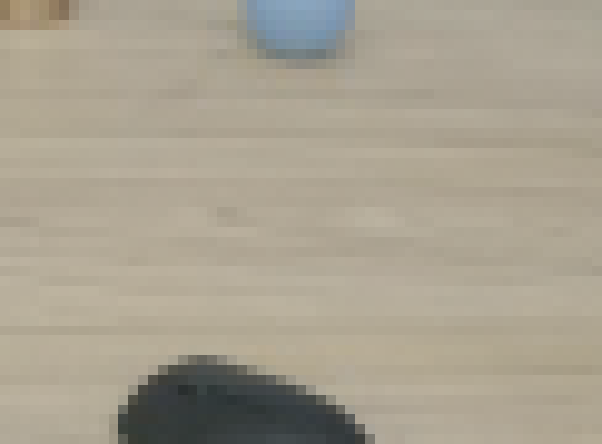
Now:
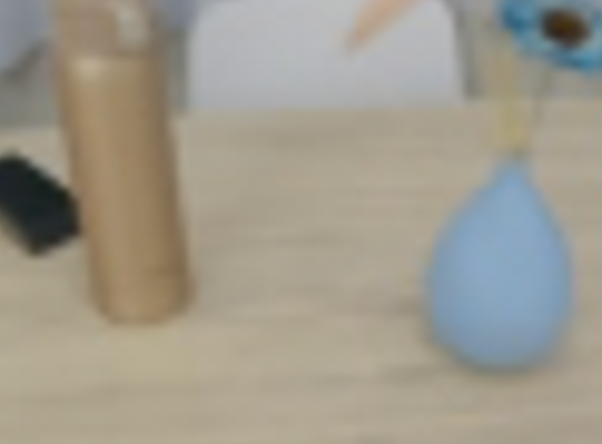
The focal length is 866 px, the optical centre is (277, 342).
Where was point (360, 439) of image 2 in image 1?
[179, 85]
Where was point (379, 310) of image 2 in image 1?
[211, 27]
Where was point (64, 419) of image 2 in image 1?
out of view
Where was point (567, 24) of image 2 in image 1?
out of view
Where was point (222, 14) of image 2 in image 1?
out of view
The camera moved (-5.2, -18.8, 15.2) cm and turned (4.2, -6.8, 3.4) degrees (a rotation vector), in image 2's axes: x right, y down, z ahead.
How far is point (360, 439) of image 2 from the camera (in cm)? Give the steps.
Match in image 1: (179, 85)
Lens distortion: too large to triangulate
Depth ≈ 46.1 cm
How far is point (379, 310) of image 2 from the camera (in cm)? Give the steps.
Match in image 1: (211, 27)
Lens distortion: too large to triangulate
Depth ≈ 54.9 cm
